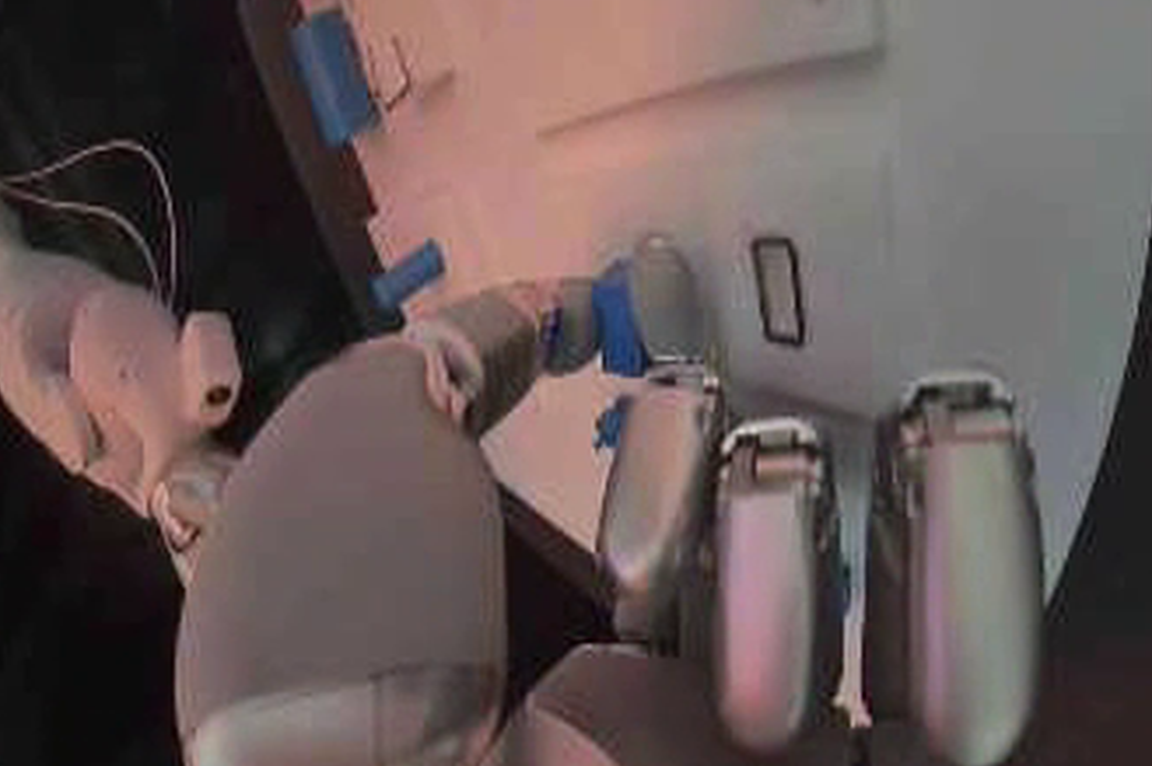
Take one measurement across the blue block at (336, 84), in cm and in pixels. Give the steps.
Physical span ≈ 5.9 cm
Endpoints: (313, 14), (352, 134)
Span in the image = sqrt((352 - 313)^2 + (134 - 14)^2) = 126 px
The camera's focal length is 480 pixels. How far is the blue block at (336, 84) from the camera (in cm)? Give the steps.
Depth = focal length * physical span / span in the image = 480 * 5.9 / 126 = 22.5 cm
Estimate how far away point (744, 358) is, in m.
0.125
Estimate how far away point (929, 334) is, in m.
0.088
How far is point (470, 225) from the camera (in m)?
0.211
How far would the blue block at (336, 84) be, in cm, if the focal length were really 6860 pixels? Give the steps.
Depth = focal length * physical span / span in the image = 6860 * 5.9 / 126 = 321.2 cm
